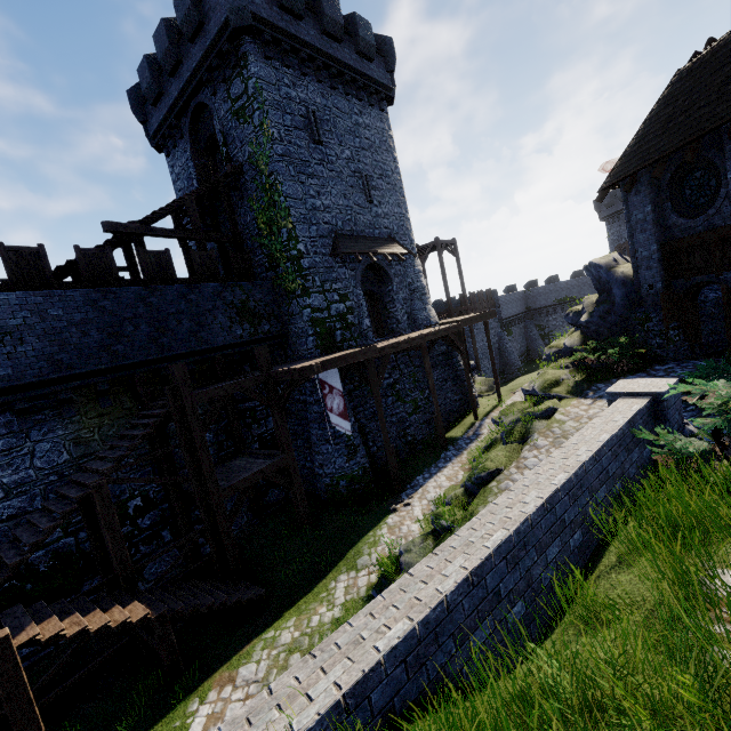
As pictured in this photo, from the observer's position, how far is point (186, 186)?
20953mm

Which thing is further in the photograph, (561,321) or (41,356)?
(561,321)

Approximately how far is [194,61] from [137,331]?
13720mm

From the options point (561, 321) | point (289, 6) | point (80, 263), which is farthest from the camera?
point (561, 321)

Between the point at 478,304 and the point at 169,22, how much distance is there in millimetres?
30068

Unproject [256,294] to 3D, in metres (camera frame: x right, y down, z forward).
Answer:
(-5.00, -3.27, 16.75)

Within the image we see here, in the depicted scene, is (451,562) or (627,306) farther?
(627,306)

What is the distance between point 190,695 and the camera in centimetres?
779

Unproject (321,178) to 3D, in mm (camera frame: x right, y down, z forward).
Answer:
(-2122, -9013, 17641)

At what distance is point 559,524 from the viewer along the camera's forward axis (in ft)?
14.9

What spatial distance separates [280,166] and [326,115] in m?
4.74

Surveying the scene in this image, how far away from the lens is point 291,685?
2717 millimetres

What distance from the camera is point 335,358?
13102 mm

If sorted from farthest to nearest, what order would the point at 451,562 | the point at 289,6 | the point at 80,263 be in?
the point at 289,6, the point at 80,263, the point at 451,562

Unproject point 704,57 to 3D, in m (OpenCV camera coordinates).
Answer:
(11.60, -10.55, 12.52)

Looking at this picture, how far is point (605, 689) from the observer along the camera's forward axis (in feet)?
7.88

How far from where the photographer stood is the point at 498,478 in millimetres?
10883

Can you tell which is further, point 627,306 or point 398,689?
point 627,306

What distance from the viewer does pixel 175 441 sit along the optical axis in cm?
1373

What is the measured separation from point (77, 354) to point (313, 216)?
10897 mm

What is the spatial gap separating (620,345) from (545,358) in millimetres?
5084

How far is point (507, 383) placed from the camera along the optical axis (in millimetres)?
36750

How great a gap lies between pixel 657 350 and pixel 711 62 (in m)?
9.79
